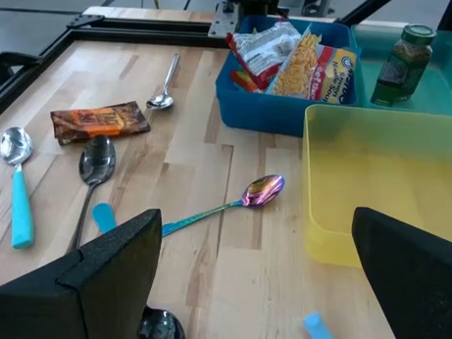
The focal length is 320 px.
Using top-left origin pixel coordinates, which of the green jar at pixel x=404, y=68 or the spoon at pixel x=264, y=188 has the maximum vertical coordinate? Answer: The spoon
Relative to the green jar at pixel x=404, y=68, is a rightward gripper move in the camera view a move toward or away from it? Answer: Toward
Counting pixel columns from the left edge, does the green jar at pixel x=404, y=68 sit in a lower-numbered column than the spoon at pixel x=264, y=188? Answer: No
